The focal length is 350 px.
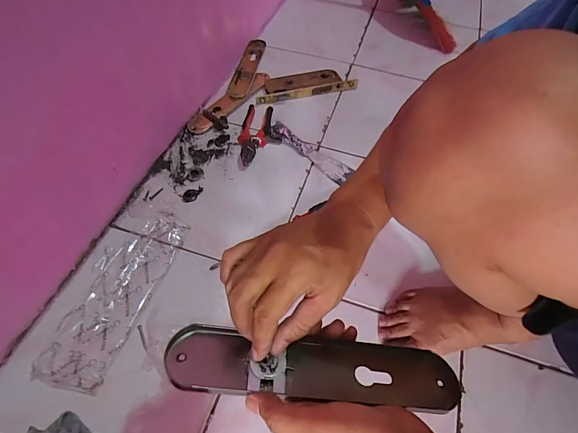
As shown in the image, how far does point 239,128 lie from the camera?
2.417 ft

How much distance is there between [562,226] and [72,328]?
54.1 centimetres

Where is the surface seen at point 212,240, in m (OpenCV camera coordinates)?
(-0.126, 0.039, 0.587)

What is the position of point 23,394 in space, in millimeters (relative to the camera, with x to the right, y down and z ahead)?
(-336, 226, 449)

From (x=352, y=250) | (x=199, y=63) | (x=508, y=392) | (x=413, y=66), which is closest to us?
(x=352, y=250)

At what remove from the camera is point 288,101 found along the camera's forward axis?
2.576 ft

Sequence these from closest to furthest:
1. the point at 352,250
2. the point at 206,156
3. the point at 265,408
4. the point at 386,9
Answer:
the point at 265,408
the point at 352,250
the point at 206,156
the point at 386,9

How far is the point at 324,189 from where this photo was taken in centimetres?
65.7

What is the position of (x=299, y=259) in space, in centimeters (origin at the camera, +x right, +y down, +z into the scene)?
(0.8, 3.2, 26.5)

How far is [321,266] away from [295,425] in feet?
0.357

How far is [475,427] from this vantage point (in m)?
0.447

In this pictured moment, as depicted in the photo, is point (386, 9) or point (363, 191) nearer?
point (363, 191)

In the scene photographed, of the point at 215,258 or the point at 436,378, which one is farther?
the point at 215,258

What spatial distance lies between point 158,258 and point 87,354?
0.157 meters

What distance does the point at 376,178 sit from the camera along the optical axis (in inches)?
12.93

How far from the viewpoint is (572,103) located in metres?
0.152

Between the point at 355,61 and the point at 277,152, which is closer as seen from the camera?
the point at 277,152

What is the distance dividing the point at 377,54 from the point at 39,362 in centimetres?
92.3

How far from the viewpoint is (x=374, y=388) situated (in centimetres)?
29.9

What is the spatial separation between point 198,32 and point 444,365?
716 millimetres

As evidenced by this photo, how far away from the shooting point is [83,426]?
0.428 meters

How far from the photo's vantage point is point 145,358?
47.7 cm

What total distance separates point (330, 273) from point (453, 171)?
0.411ft
